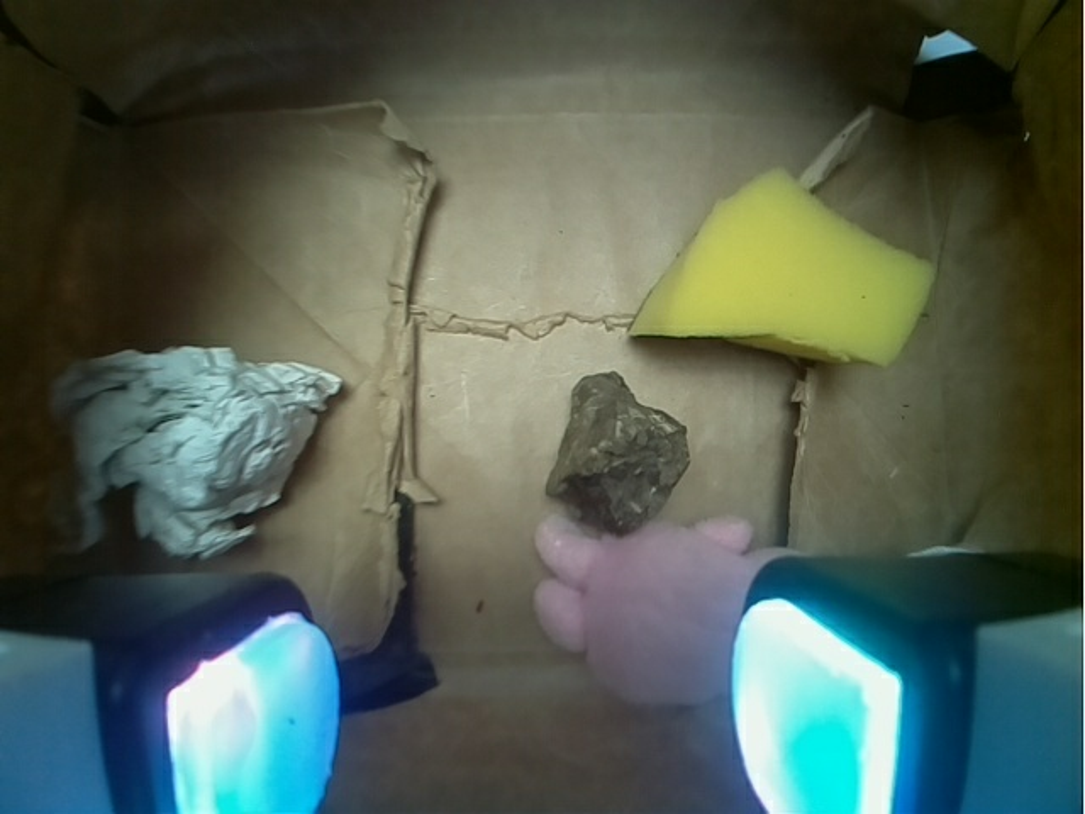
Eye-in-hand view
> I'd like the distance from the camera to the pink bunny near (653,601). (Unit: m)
Depth: 0.125 meters.
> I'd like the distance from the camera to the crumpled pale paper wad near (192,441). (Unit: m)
Depth: 0.113 meters.
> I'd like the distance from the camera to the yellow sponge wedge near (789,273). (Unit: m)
Depth: 0.123 meters.
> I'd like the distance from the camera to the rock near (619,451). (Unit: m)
Depth: 0.125 meters.
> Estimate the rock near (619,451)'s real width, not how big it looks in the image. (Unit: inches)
I'd say 1.2 inches.
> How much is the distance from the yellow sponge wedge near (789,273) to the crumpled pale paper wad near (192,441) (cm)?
Approximately 13.3 centimeters.
